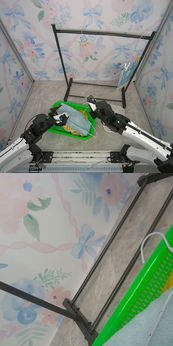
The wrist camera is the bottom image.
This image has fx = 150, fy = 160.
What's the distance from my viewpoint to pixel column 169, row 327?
17.0 centimeters
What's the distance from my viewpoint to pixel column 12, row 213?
56.4 centimeters
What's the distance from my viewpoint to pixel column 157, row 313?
18.9 centimeters
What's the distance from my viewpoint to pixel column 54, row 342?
55.3 centimeters
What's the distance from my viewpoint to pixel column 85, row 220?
66.4 centimeters
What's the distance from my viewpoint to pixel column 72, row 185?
63.9 centimeters
